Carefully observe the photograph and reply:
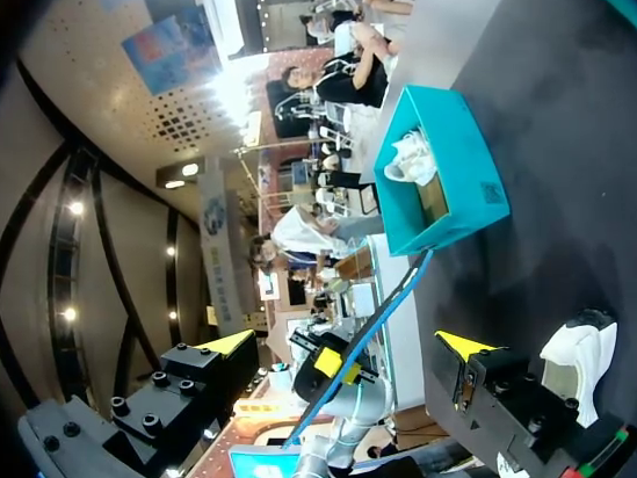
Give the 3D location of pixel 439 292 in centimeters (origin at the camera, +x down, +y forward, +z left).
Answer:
(16.5, 66.8, -36.6)

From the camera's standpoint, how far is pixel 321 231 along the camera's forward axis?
1759 millimetres

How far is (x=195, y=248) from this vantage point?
6.737m

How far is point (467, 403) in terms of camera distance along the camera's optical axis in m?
0.062

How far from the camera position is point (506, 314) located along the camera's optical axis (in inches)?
14.11

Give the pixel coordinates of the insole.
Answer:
(374,326)

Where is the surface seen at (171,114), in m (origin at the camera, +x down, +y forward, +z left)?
(-2.980, 4.530, 3.621)

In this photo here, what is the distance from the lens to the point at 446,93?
404mm

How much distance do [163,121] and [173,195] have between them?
2191 millimetres

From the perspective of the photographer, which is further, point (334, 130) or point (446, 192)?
point (334, 130)

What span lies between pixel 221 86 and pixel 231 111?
0.765 m

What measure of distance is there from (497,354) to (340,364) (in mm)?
197

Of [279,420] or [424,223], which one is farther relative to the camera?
[279,420]

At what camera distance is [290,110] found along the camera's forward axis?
5.526 metres

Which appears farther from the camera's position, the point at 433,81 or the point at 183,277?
the point at 183,277

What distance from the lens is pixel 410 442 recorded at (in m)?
1.350

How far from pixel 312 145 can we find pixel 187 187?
3609mm

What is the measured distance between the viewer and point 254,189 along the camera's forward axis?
664.4 cm
